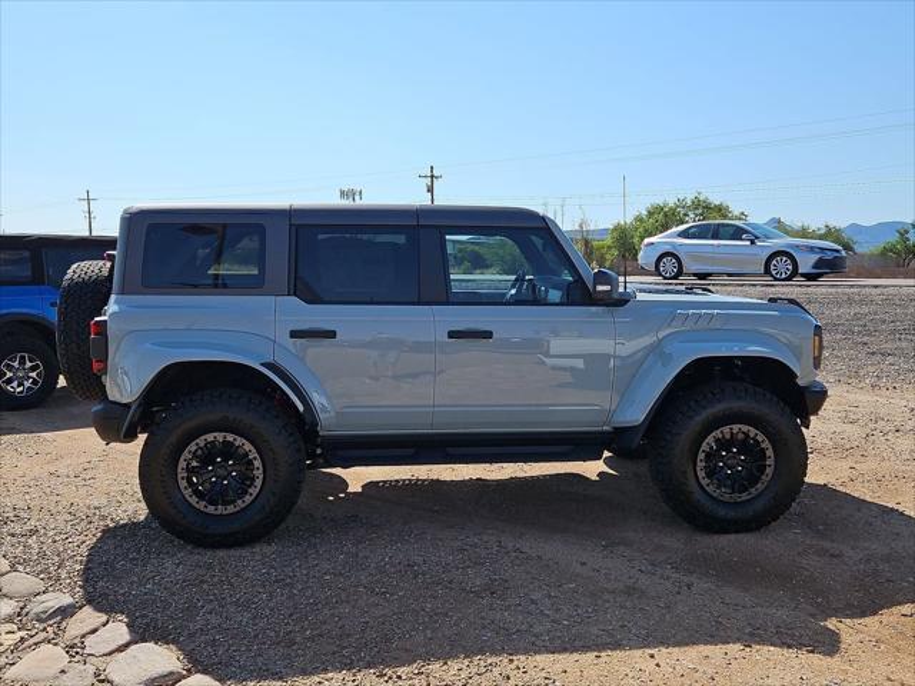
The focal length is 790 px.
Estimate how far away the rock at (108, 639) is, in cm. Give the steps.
Opposite edges: (84, 654), (128, 627)
Physical size ≈ 23.1 cm
Size in the image = sqrt((128 - 84)^2 + (654 - 627)^2) = 52 px
Depth = focal length * physical size / size in the image = 790 * 23.1 / 52 = 350.9 cm
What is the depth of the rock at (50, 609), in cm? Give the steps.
Opposite edges: (25, 615), (74, 600)
Physical size ≈ 25.4 cm
Size in the image = sqrt((74 - 25)^2 + (615 - 600)^2) = 51 px
Depth = focal length * physical size / size in the image = 790 * 25.4 / 51 = 393.5 cm
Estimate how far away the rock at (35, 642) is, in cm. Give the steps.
Opposite edges: (16, 649), (49, 635)
Physical size ≈ 16.1 cm
Size in the image = sqrt((49 - 16)^2 + (649 - 635)^2) = 36 px
Depth = focal length * physical size / size in the image = 790 * 16.1 / 36 = 353.3 cm
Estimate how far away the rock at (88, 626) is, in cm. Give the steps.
Opposite edges: (64, 640), (102, 612)
Physical size ≈ 22.5 cm
Size in the image = sqrt((102 - 64)^2 + (640 - 612)^2) = 47 px
Depth = focal length * physical size / size in the image = 790 * 22.5 / 47 = 378.2 cm
